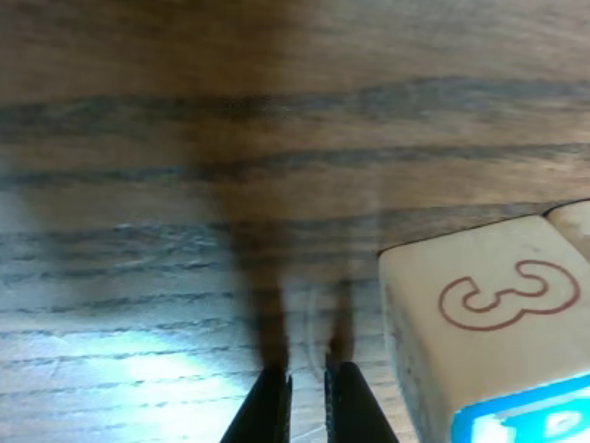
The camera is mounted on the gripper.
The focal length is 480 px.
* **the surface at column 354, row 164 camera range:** 2.8 in.
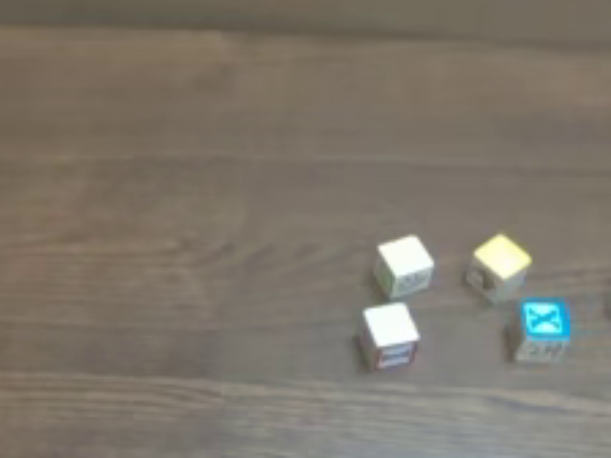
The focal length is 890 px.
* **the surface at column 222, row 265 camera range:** 25.7 in.
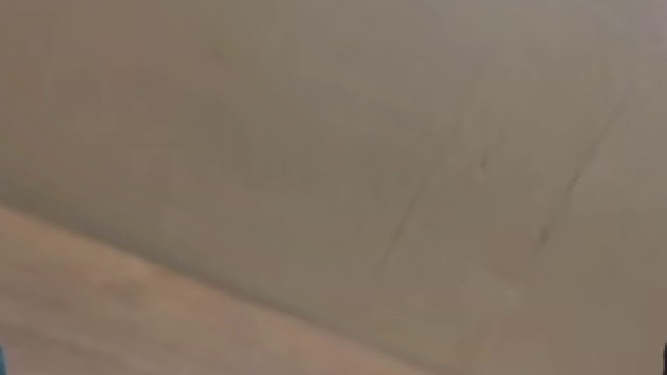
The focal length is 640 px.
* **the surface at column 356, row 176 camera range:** 26.2 in.
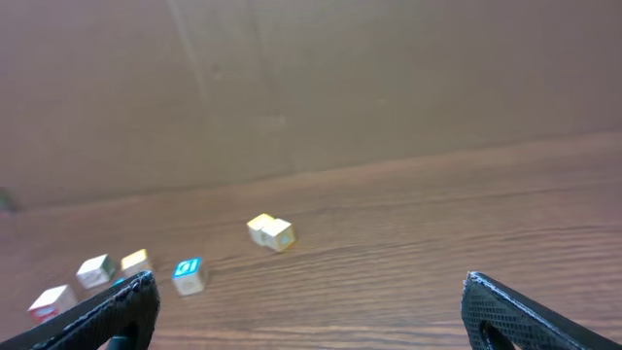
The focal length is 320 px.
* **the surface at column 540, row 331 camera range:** 2.5 in.
